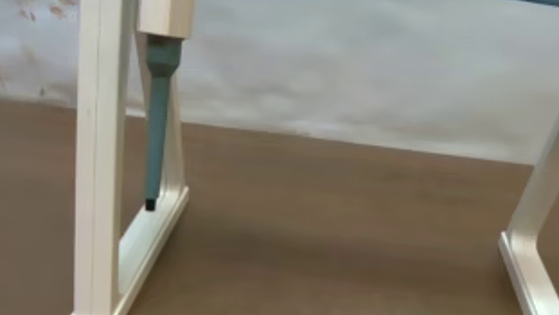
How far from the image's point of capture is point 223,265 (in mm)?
419

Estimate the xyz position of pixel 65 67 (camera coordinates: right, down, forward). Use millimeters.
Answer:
(-213, -89, 635)

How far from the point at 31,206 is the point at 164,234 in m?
0.115

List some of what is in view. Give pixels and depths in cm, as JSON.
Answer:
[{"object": "pipette", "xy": [162, 53], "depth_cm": 28.0}]

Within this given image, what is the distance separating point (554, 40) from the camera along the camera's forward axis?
0.585m

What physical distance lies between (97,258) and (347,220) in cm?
22.2

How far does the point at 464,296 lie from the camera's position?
15.97 inches

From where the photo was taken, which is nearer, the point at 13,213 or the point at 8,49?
the point at 13,213

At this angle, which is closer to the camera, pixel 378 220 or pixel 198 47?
pixel 378 220

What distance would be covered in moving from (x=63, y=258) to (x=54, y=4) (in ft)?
0.987

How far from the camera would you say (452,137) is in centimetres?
63.0

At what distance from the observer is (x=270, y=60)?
0.618 metres

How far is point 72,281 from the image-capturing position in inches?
15.40

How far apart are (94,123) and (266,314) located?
0.516ft

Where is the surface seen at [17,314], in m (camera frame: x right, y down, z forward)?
(-0.154, 0.093, 0.360)

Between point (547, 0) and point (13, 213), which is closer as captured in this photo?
point (547, 0)

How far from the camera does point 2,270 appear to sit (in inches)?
15.60

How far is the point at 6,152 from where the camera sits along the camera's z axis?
1.796ft
